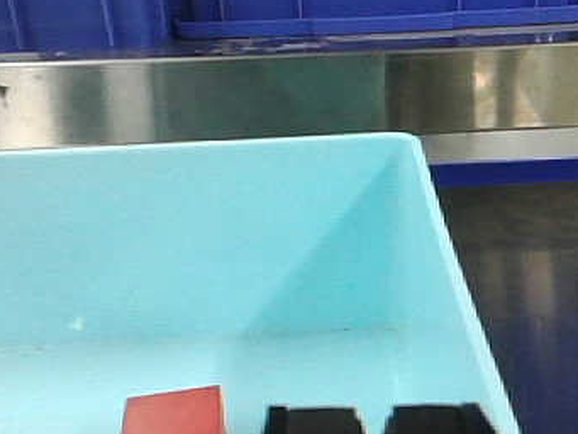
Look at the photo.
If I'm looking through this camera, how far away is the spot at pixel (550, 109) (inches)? 21.3 in.
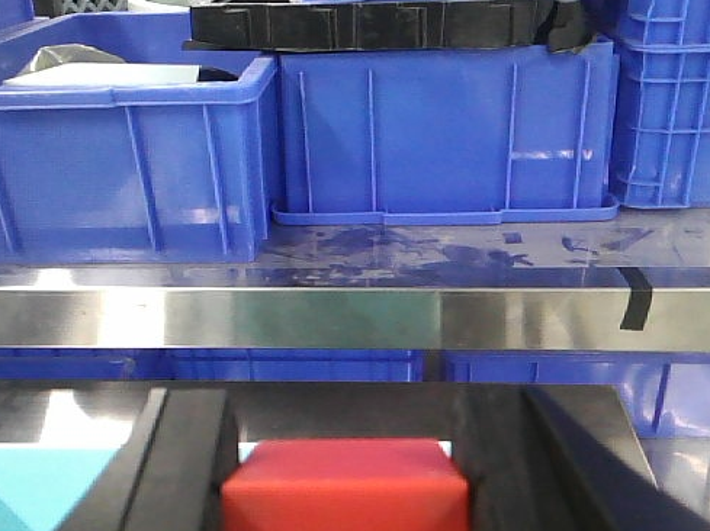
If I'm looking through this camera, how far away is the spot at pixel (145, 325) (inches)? 23.7 in.
